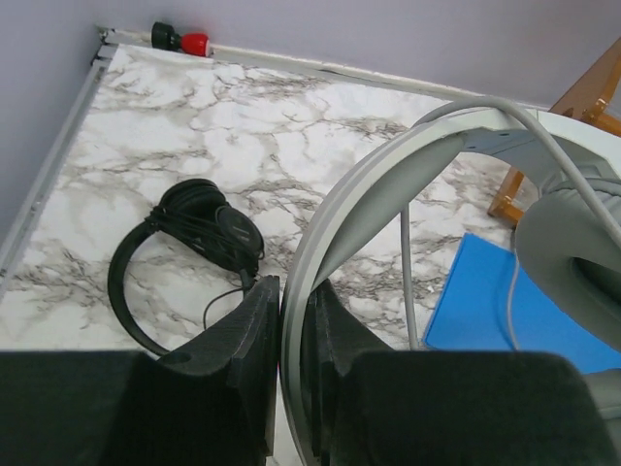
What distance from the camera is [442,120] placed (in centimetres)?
12.9

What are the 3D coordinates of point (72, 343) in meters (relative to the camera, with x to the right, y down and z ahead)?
(-0.245, 0.107, 0.382)

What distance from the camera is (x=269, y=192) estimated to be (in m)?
0.477

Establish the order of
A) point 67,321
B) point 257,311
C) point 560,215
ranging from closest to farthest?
1. point 257,311
2. point 560,215
3. point 67,321

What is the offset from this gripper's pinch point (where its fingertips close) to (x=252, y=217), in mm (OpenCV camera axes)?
(-67, -43, 311)

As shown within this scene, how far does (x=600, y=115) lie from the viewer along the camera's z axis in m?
0.367

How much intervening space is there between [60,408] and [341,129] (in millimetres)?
531

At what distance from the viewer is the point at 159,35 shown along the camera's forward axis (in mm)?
540

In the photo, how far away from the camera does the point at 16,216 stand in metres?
0.446

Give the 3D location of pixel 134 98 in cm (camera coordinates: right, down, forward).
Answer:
(-24.3, -18.9, 51.1)

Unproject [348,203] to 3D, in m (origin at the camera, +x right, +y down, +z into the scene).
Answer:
(0.011, -0.011, 0.122)

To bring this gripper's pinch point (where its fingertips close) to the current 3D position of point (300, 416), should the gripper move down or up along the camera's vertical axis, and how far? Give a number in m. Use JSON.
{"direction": "down", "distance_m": 0.038}

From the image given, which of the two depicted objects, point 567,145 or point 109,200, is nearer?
point 567,145

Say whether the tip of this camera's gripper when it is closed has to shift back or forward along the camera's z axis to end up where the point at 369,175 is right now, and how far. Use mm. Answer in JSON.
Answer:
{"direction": "back", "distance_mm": 25}

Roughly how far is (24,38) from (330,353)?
56.3 cm

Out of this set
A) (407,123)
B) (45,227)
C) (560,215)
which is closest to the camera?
(560,215)

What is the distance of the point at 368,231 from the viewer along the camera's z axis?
0.130m

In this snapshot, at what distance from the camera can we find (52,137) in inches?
19.93

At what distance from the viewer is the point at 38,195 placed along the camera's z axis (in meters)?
0.450

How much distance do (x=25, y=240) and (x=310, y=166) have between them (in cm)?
34.2

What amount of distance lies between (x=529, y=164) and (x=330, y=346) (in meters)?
0.118

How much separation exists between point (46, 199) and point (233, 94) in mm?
271

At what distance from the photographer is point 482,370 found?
3.2 centimetres

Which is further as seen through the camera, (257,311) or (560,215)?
(560,215)

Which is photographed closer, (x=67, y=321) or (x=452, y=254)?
(x=67, y=321)

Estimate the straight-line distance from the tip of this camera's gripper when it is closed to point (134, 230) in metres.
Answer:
0.307

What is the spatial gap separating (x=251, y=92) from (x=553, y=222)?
47.0cm
